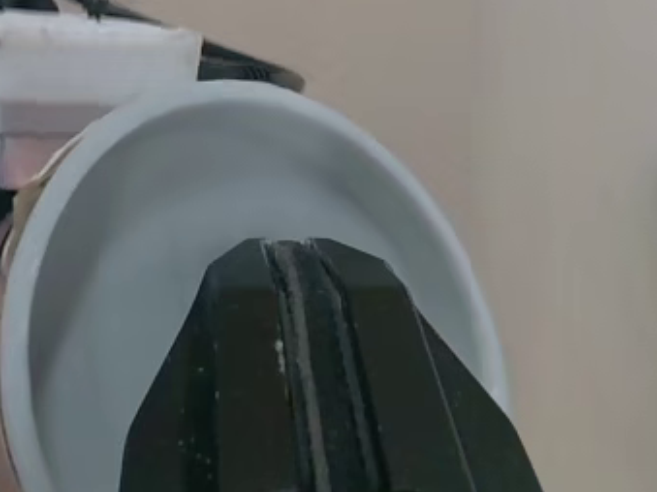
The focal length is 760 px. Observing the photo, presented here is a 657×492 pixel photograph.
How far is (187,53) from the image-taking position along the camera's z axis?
0.438ft

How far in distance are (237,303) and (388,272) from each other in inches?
0.68

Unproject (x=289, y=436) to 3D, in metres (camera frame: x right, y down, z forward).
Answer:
(-0.003, 0.015, 0.062)

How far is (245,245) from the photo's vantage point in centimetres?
9.1

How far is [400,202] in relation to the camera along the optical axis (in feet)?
0.383

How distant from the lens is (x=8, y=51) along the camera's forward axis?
113 mm

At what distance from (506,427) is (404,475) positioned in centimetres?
1.3

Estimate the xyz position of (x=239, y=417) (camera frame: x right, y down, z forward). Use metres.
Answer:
(-0.007, 0.014, 0.063)

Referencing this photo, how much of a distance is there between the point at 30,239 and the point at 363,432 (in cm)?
4.2

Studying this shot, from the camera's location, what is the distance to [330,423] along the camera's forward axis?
0.065 metres

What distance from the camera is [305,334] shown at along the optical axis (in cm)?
7.2

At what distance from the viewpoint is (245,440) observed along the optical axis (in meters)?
0.061

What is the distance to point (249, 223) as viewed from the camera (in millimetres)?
110

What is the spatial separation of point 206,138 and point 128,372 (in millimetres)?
33

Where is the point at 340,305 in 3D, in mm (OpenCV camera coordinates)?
(1, 6, 77)

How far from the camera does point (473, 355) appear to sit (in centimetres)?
11.0
